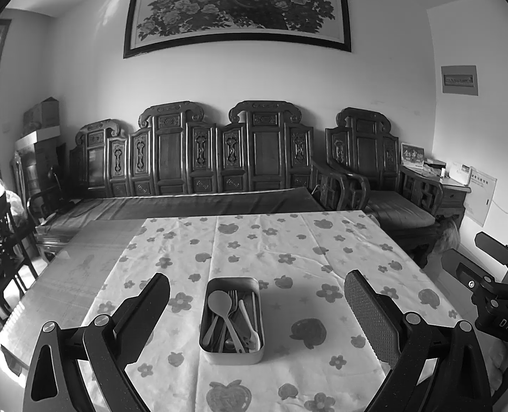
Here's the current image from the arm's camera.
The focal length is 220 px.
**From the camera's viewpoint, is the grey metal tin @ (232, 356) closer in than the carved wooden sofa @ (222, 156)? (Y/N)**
Y.

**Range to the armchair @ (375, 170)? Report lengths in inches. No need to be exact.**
61 inches.

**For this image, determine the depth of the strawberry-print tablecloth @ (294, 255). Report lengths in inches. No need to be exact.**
27 inches.

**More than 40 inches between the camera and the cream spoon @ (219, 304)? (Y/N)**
N.

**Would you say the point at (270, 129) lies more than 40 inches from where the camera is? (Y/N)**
Y.

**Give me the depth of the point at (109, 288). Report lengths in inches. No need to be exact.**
20 inches.

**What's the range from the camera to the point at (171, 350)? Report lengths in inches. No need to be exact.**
14 inches.

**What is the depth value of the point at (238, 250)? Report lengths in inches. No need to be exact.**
28 inches.

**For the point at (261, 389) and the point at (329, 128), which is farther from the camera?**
The point at (329, 128).

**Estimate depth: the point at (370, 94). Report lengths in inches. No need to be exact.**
57 inches.

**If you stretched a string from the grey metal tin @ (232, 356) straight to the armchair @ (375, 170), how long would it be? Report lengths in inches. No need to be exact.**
67 inches.

